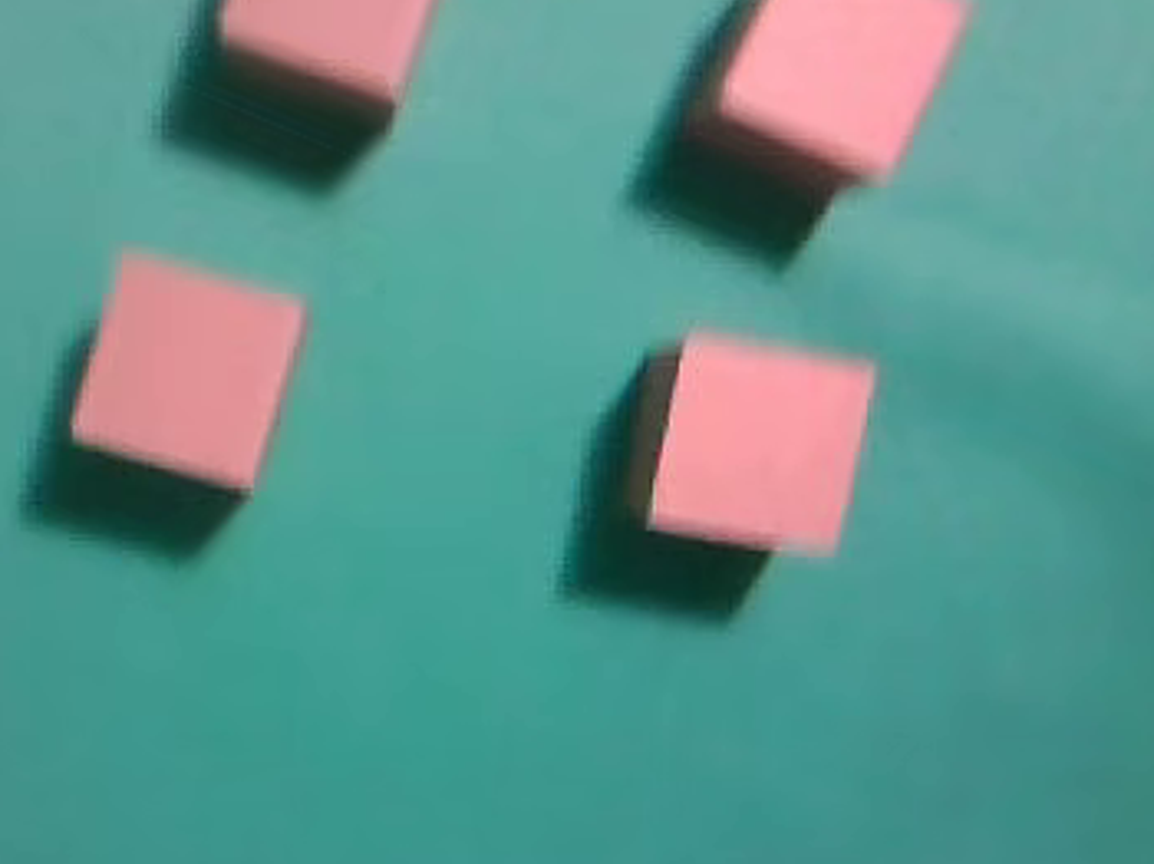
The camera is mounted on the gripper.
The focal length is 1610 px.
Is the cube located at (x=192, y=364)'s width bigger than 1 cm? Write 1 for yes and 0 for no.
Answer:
1
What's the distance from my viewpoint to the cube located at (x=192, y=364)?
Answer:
26.9 cm
